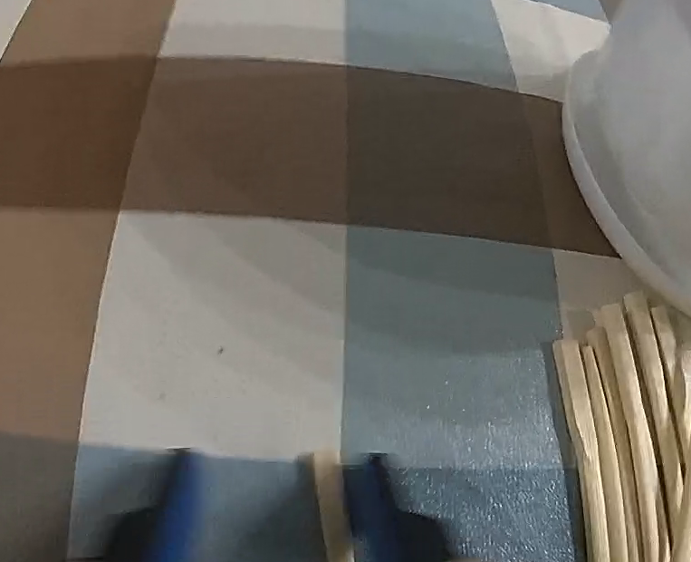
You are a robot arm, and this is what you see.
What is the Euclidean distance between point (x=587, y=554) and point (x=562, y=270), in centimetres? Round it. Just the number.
8
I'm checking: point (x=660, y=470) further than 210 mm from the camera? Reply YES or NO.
NO.
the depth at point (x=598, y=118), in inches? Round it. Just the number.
6
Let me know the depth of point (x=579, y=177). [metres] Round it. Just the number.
0.16
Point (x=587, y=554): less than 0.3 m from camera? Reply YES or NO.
YES.
